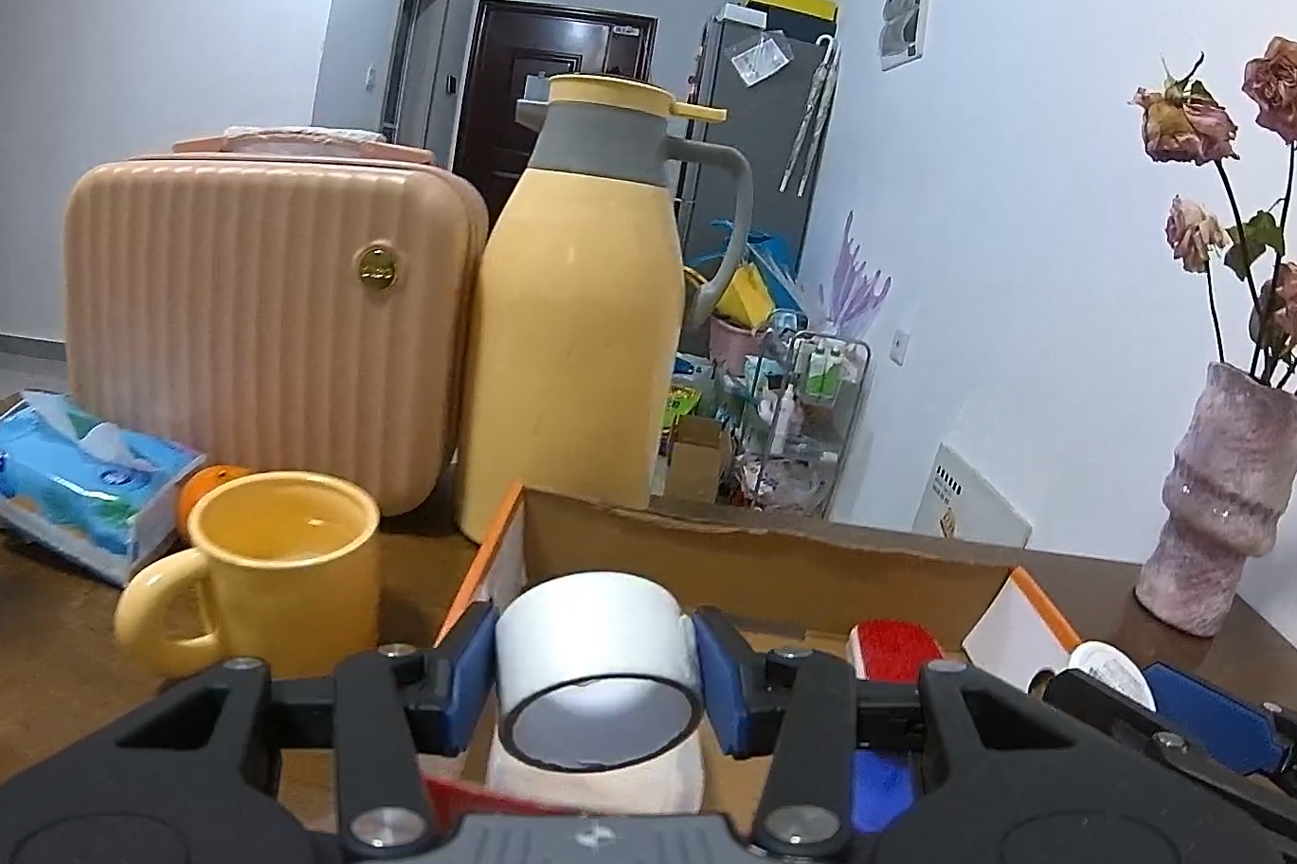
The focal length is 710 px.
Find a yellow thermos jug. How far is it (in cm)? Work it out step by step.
Pixel: (582, 278)
Opposite edges: (475, 291), (677, 338)
Span in the image = sqrt((677 - 475)**2 + (338 - 291)**2) = 207 px
Real span ~ 13.0 cm
Distance = focal length * real span / span in the image = 710 * 13.0 / 207 = 44.6 cm
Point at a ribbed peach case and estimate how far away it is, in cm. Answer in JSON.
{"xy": [224, 325], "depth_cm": 40.2}
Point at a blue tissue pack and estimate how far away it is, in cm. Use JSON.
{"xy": [87, 487], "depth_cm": 32.2}
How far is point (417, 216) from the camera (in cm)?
38.4
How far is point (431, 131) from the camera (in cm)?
380.9
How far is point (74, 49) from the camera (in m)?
2.073
